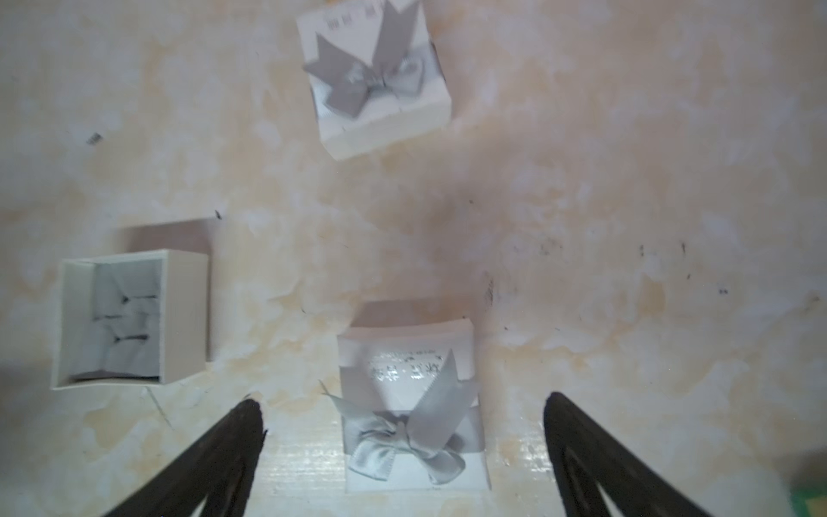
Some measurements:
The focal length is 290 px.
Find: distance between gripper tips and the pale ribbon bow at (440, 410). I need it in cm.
Roughly 6.4 centimetres.

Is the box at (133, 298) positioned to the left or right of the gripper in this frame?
Left.

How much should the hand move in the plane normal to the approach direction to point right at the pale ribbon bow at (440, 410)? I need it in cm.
1.9 centimetres to the right; 4.9 centimetres down.

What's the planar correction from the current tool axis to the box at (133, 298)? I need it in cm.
19.8 centimetres to the left; 3.7 centimetres down.

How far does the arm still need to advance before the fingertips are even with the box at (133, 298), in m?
Roughly 0.109 metres.

